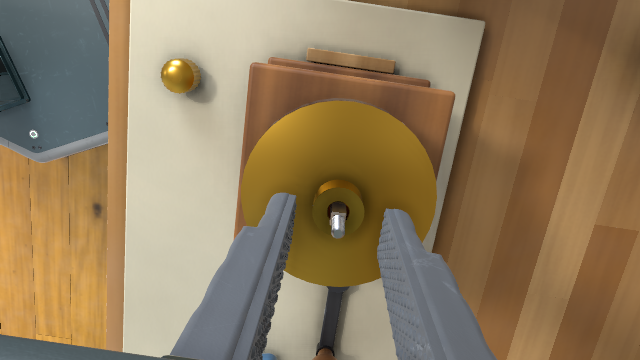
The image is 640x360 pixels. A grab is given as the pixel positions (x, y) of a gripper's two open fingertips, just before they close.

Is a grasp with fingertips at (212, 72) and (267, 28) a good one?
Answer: No

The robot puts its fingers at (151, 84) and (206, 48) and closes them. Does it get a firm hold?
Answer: Yes

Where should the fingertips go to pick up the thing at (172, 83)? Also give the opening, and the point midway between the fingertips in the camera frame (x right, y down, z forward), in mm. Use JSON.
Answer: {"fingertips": [[177, 44], [191, 105]], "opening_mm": 49, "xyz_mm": [-110, -85, 359]}

